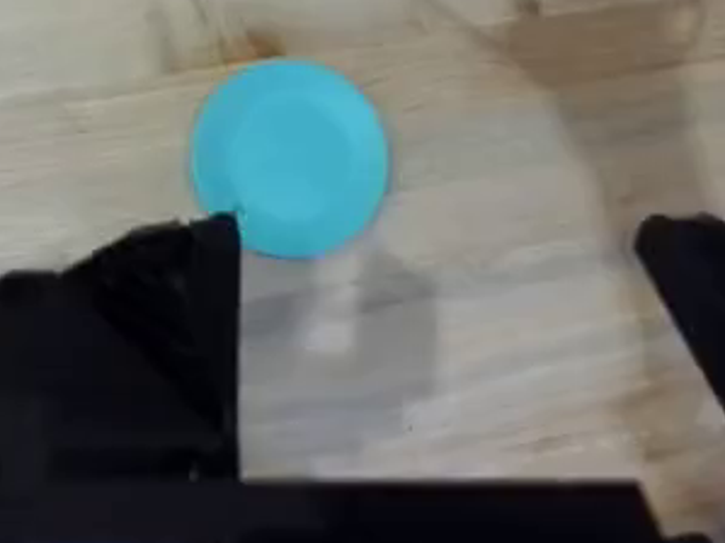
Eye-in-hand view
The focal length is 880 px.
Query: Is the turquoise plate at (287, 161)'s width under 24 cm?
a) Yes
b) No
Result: a) Yes
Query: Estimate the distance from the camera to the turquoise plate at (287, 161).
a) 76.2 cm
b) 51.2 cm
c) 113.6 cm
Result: b) 51.2 cm
